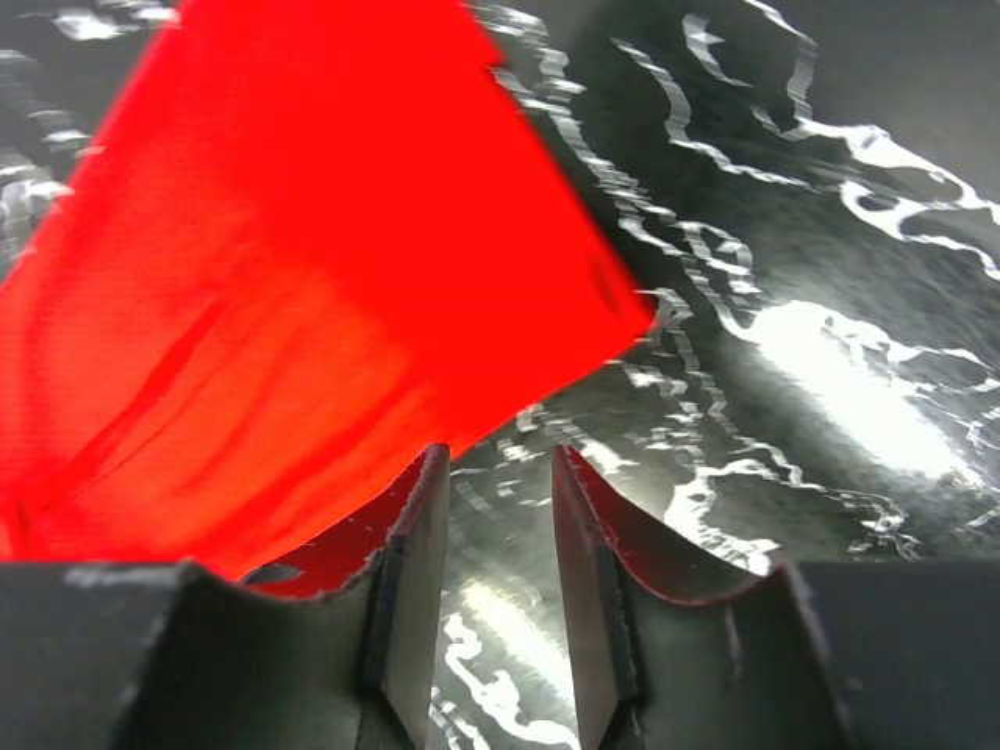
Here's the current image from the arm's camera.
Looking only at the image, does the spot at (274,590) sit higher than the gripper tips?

No.

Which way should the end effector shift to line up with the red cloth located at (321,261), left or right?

That's left.

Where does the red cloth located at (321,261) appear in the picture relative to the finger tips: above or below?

In the picture, the red cloth located at (321,261) is above the finger tips.

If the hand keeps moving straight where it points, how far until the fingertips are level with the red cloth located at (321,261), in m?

0.13 metres in the pointing direction.

